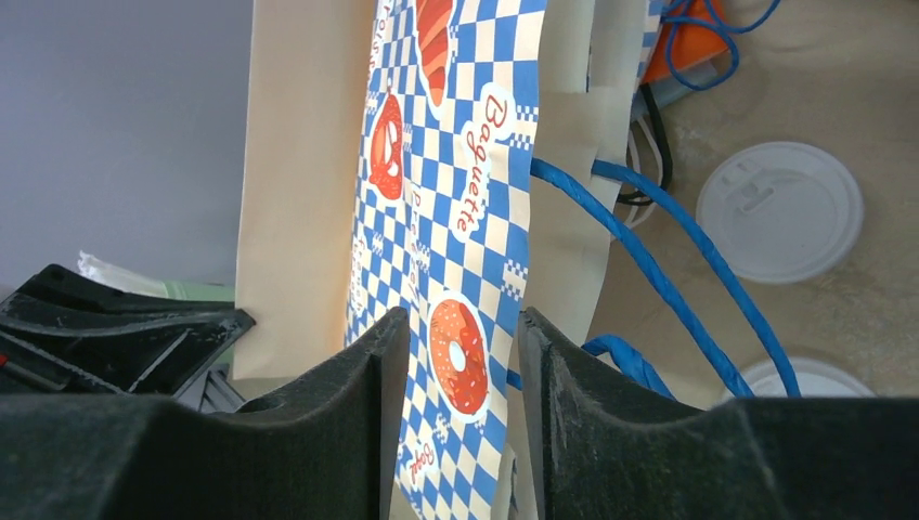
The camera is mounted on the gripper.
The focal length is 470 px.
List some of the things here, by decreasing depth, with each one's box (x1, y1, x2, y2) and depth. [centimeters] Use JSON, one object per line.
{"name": "black cable", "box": [617, 83, 673, 206], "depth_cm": 34.9}
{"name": "orange object", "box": [643, 0, 727, 82], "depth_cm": 33.5}
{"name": "round white plastic lid", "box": [696, 142, 865, 284], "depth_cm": 28.5}
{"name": "round white plastic lid", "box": [721, 358, 873, 401], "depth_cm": 26.5}

